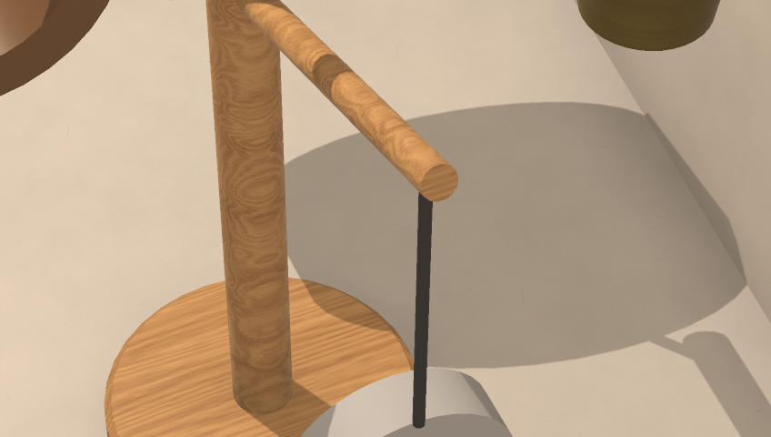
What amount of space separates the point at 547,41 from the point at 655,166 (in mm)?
88

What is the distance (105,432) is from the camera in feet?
2.811

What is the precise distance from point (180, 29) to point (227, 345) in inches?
7.81

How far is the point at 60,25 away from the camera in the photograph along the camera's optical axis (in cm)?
68.3

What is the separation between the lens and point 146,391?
85.3 cm

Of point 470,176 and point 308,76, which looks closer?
point 308,76

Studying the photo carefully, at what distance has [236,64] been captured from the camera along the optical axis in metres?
0.712

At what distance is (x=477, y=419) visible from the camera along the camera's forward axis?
67.6cm

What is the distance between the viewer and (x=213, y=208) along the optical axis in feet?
3.072

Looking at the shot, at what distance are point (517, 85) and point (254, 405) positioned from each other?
0.731 ft

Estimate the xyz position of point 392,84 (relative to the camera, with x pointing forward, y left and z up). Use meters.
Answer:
(0.988, -0.003, 0.059)

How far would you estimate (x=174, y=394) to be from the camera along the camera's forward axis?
0.852 m

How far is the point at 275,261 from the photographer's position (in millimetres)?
786

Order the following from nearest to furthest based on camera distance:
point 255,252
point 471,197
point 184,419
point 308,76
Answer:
point 308,76 < point 255,252 < point 184,419 < point 471,197

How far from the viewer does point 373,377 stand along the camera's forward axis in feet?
2.816

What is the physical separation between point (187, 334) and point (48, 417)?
0.062 metres

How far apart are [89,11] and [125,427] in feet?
0.696

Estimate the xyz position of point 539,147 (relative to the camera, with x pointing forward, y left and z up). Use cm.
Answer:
(96.2, -6.6, 3.1)

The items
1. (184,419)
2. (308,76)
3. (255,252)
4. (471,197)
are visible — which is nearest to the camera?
(308,76)

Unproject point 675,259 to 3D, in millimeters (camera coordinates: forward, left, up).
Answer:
(919, -120, -17)

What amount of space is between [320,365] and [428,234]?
0.885 ft

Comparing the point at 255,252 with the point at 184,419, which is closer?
the point at 255,252
